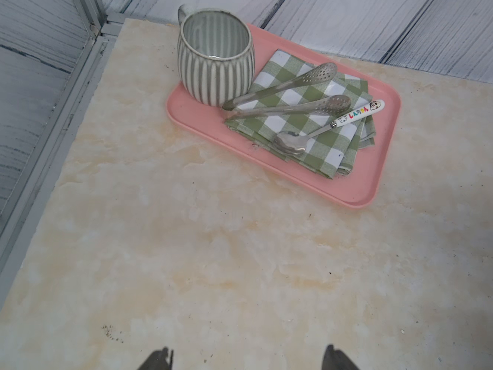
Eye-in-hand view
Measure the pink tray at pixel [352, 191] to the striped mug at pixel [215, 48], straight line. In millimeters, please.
roughly 264 mm

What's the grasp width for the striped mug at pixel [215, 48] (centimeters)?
It's about 9.6 cm across.

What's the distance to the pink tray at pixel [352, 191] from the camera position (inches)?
It's about 13.0 in away.

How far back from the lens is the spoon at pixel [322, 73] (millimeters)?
Roughly 364 mm from the viewpoint.

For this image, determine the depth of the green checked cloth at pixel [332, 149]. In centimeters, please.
Close to 33.3 cm.

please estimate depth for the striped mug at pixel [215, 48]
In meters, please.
It's roughly 0.351 m from the lens.

